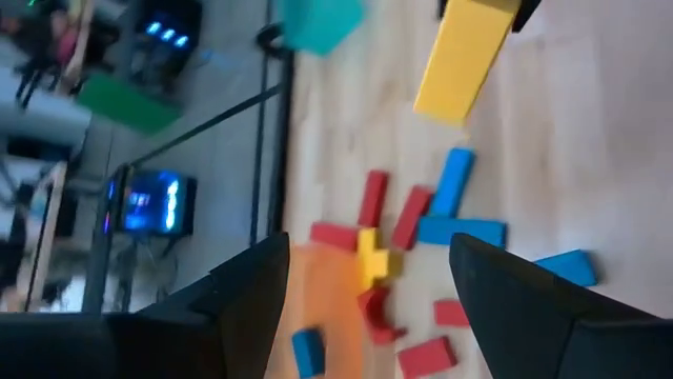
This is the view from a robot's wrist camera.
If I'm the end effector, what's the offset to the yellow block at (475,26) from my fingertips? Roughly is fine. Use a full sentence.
It's 5 centimetres to the right, 7 centimetres up and 8 centimetres forward.
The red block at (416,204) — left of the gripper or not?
no
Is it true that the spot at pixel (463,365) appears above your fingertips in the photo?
No.
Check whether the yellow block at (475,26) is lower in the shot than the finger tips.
No.
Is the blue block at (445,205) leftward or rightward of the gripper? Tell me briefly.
That's right.
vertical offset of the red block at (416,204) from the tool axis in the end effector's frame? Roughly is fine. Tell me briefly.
You'd move 9 centimetres down.
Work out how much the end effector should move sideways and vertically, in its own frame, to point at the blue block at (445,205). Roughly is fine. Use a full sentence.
The gripper should go 11 centimetres to the right and 9 centimetres down.
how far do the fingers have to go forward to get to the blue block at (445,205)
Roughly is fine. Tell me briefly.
It's 25 centimetres.
